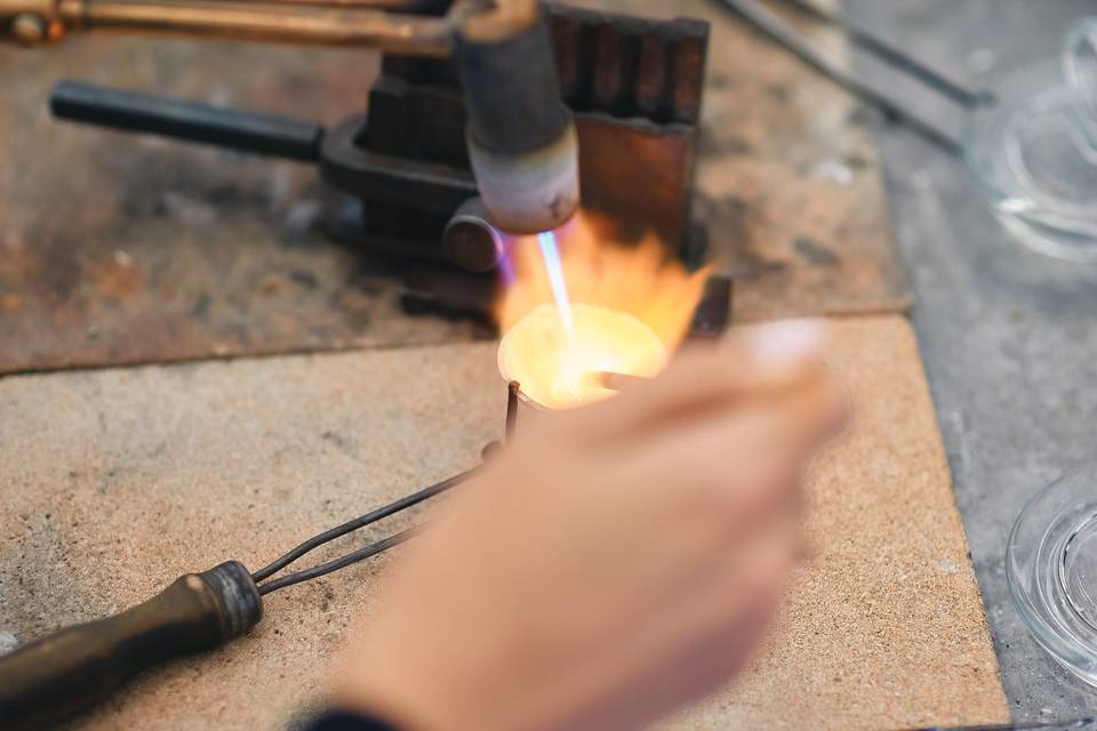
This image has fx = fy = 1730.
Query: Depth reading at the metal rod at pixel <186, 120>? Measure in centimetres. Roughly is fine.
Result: 66 centimetres.
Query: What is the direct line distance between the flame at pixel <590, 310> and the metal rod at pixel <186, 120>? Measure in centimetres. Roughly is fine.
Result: 19 centimetres.
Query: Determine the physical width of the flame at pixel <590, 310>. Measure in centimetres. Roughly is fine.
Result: 8 centimetres.
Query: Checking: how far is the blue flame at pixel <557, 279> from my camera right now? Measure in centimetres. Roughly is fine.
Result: 58 centimetres.
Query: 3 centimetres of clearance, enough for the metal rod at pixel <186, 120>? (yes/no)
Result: Yes.
